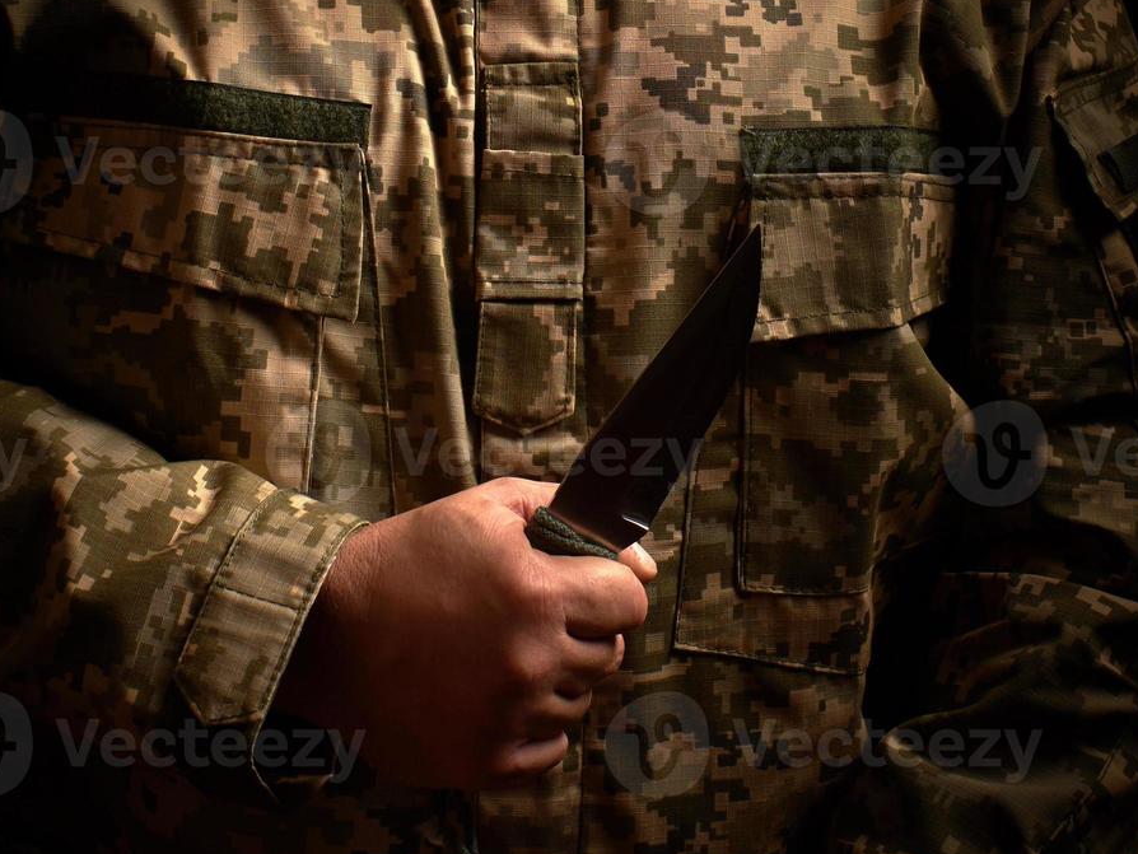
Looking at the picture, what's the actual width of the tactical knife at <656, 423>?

~2.8 centimeters

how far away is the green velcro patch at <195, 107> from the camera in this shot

~46.9 centimeters

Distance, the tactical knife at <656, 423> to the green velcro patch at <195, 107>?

~19.1 centimeters

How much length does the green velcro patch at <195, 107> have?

~12.2 centimeters

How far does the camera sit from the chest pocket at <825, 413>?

~49.7 centimeters

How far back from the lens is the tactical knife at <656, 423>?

~43.6 centimeters

